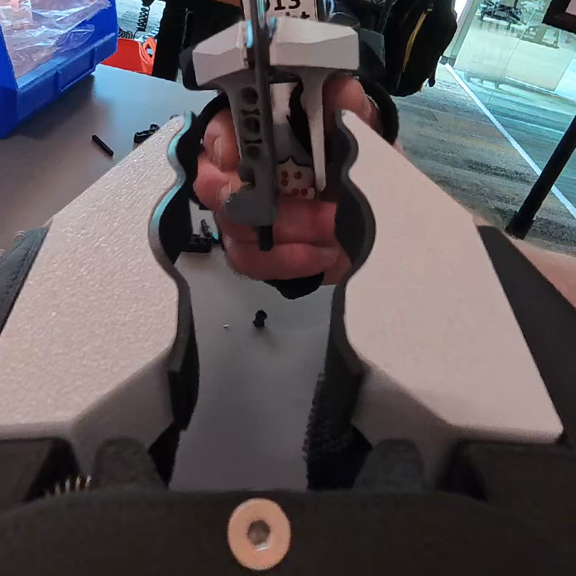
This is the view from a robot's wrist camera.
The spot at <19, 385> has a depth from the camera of 6.9cm.
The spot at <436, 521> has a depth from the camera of 5.7cm.
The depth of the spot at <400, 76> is 195.5cm.
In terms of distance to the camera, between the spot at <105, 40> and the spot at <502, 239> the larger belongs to the spot at <105, 40>.
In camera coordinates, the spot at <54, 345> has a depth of 7.4cm.
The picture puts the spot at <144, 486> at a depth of 6.1cm.
